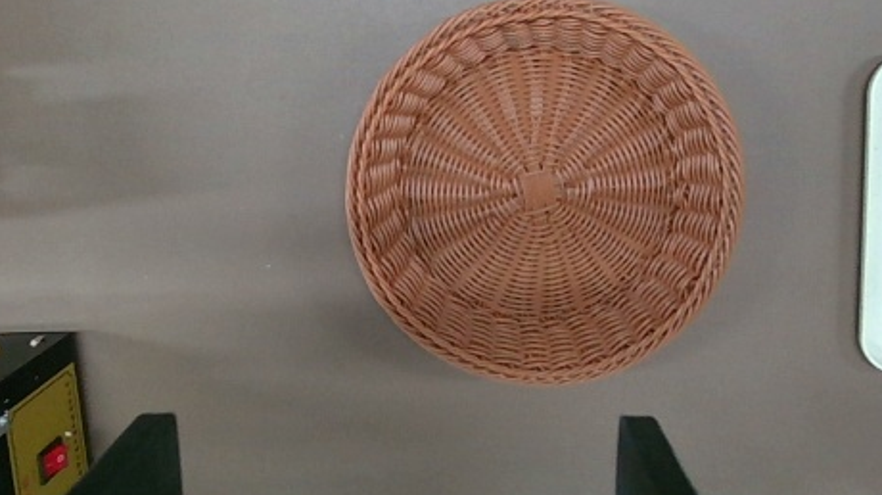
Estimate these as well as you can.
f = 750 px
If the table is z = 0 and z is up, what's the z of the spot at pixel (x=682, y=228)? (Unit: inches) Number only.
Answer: 0.9
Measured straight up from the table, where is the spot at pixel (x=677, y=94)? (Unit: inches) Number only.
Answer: 1.5
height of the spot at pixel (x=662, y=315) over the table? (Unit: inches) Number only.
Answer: 1.5
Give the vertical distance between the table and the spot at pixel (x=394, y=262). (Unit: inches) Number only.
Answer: 1.4
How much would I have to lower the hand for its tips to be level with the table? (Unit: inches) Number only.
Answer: 17.4
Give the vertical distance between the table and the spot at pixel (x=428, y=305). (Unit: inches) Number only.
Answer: 1.3
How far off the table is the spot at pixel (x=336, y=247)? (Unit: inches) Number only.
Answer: 0.0
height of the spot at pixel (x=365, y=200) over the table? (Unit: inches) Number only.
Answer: 1.9
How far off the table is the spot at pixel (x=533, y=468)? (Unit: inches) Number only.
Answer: 0.0
